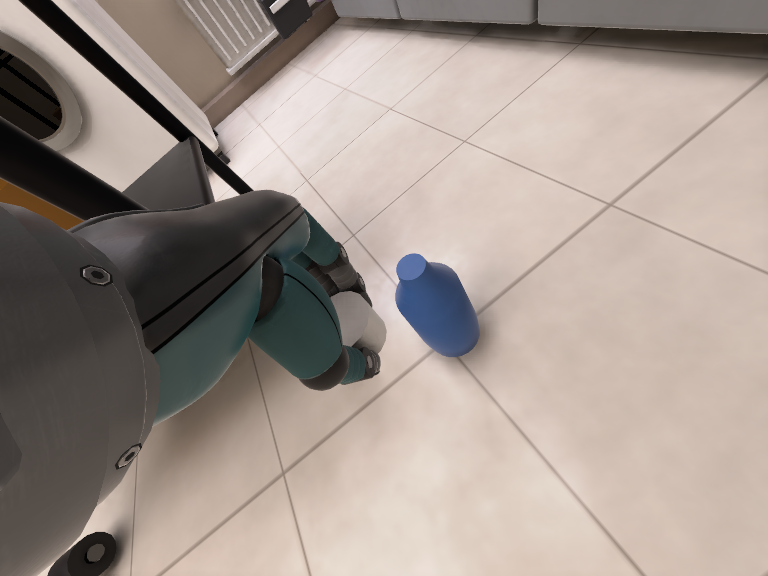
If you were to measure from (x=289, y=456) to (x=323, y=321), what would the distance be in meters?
0.61

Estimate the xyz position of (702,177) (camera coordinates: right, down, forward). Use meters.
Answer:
(0.565, -0.196, 0.489)

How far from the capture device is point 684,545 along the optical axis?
1.045 ft

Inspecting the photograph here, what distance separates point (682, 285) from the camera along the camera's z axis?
1.412 ft

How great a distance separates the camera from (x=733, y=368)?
36.7 cm

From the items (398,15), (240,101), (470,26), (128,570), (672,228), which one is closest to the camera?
(672,228)

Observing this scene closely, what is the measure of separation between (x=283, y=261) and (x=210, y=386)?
4.1 cm

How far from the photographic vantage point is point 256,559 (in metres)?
0.50

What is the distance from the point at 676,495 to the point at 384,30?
1981 mm

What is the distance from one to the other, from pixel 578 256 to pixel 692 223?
0.17 metres

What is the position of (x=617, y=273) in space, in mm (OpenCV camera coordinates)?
(403, -25, 475)

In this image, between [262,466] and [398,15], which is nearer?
[262,466]

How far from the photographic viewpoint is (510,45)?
3.003 feet

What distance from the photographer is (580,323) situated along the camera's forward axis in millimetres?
464

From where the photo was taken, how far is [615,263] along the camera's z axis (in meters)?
0.48

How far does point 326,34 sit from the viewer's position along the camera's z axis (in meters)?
1.84

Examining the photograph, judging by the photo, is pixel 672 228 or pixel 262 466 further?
pixel 262 466

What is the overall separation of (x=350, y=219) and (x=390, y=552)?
754 millimetres

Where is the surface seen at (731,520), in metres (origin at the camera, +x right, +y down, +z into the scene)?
(0.395, 0.264, 0.313)

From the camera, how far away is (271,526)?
1.707 ft

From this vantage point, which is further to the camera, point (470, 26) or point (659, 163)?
point (470, 26)

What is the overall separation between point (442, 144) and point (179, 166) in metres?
0.67

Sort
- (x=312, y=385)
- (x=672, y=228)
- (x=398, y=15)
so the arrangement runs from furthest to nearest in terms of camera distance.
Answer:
(x=398, y=15) > (x=672, y=228) > (x=312, y=385)
